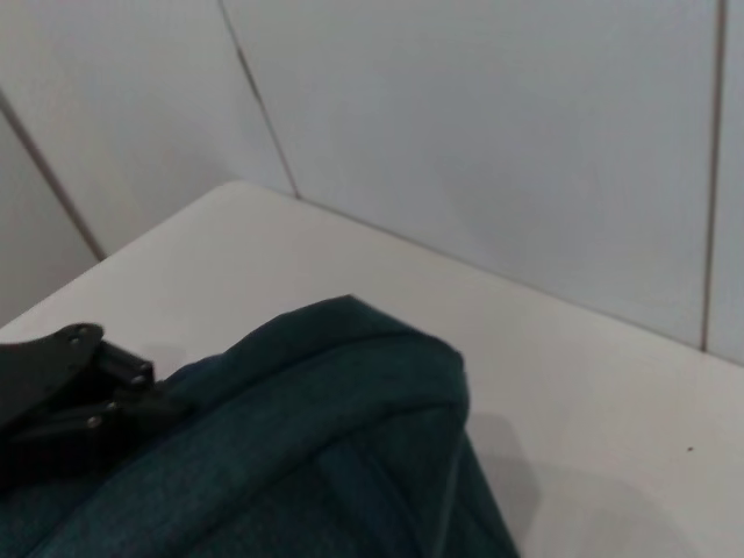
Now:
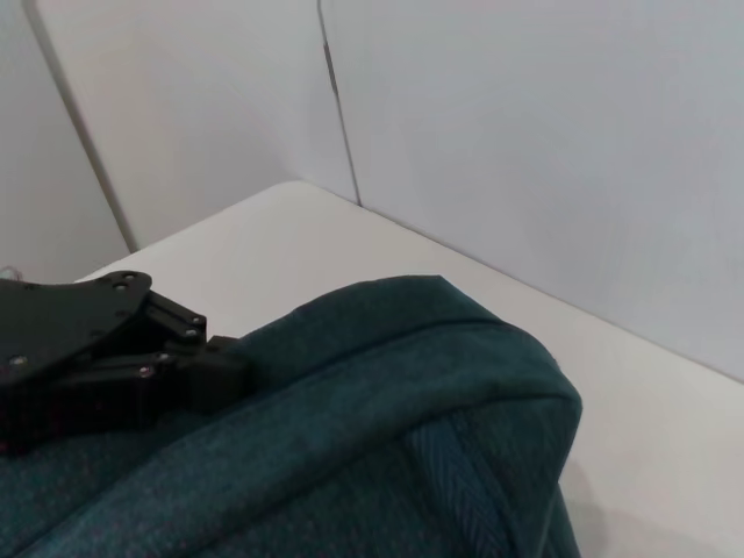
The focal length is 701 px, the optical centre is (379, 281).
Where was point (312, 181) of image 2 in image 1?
[251, 180]
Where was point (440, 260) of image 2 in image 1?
[380, 248]
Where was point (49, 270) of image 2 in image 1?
[14, 286]
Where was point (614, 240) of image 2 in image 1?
[524, 215]
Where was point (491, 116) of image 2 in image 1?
[399, 112]
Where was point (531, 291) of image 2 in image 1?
[463, 265]
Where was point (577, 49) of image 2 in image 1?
[462, 49]
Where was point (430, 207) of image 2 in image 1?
[362, 196]
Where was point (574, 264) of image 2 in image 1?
[495, 239]
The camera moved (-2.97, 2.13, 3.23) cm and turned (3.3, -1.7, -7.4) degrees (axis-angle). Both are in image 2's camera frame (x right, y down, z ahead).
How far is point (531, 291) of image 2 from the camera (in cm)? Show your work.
Same point in image 1: (463, 265)
Lens distortion: small
Without the rotation = (463, 265) rotated by (-3.3, 1.7, 7.4) degrees = (483, 318)
Disparity in x = 483 − 531 = -48 px
Pixels from centre = 483 − 379 = 104 px
Depth = (focal length × move right − pixels from centre × move ahead) / disparity = (701 × (-2.97) − 104 × 3.23) / (-48) = (-2081.97 − 335.92) / (-48) = -2417.89 / (-48) = 50.4 cm
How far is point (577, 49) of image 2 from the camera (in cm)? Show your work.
Same point in image 1: (462, 49)
Lens distortion: small
Without the rotation = (462, 49) rotated by (-3.3, 1.7, 7.4) degrees = (508, 106)
Disparity in x = 508 − 577 = -69 px
Pixels from centre = 508 − 379 = 129 px
Depth = (focal length × move right − pixels from centre × move ahead) / disparity = (701 × (-2.97) − 129 × 3.23) / (-69) = (-2081.97 − 416.67) / (-69) = -2498.64 / (-69) = 36.2 cm
